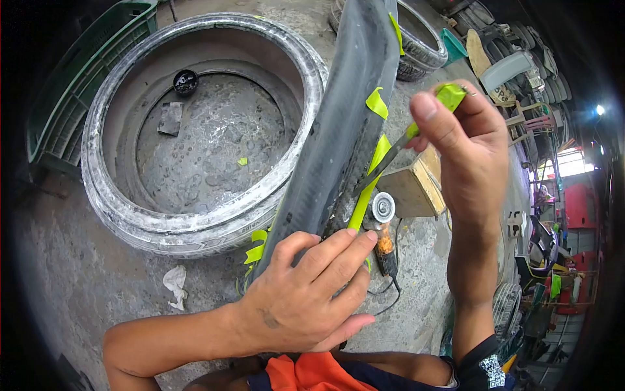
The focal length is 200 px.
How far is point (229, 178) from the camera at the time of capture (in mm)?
482

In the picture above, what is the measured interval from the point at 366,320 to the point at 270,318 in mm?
94

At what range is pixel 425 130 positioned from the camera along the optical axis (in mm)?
102

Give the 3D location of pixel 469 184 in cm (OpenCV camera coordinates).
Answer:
(10.0, -1.4, 10.6)

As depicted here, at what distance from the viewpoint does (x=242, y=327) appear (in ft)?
0.497

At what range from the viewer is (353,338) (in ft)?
1.871

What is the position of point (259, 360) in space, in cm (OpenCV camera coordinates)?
(-16.0, 40.6, 39.0)

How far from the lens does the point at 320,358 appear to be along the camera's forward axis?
31.1cm

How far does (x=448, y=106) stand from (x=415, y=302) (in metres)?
0.816

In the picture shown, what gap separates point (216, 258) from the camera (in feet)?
1.476

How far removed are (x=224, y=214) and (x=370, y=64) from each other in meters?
0.280

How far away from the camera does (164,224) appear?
23.4 cm

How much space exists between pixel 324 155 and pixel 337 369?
1.163ft

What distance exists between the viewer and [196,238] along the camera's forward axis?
0.251 meters

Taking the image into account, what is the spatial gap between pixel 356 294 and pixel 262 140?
485 millimetres

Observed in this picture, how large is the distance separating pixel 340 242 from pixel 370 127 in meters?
0.104

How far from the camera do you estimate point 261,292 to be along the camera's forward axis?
0.524 feet

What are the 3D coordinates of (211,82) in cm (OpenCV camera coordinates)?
(-34.0, -38.2, 46.8)
